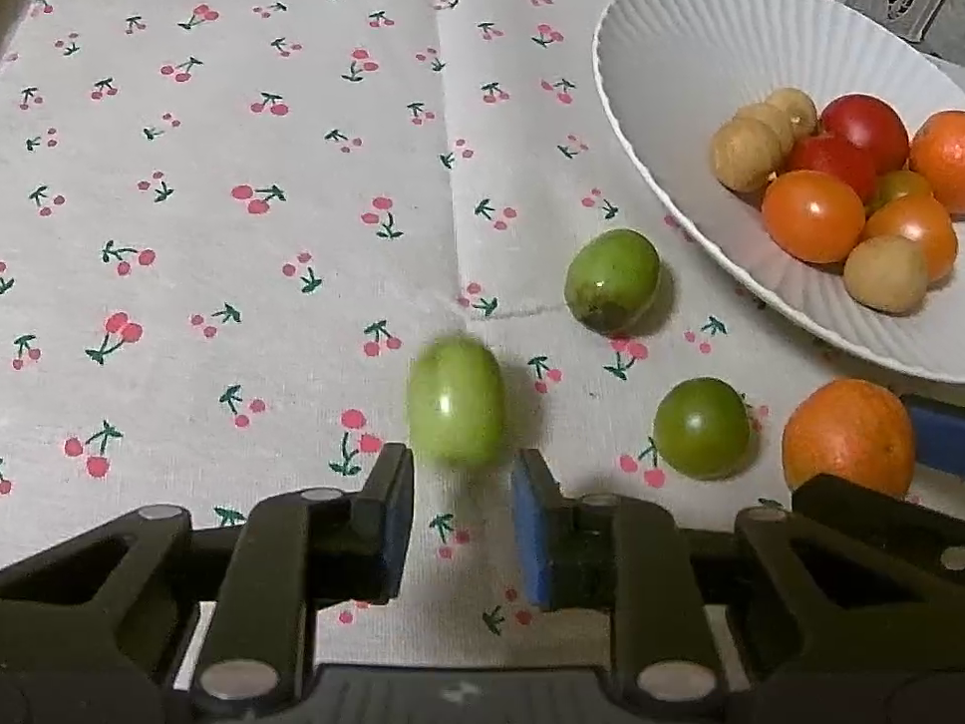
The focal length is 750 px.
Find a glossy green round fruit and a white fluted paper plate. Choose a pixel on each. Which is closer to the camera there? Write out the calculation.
Glossy green round fruit: at (612, 279), depth ≈ 21.1 cm
White fluted paper plate: at (690, 45), depth ≈ 27.8 cm
Compare the depths: 21.1 < 27.8
Closer: glossy green round fruit
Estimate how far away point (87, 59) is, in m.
0.260
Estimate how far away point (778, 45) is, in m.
0.297
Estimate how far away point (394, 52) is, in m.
0.287
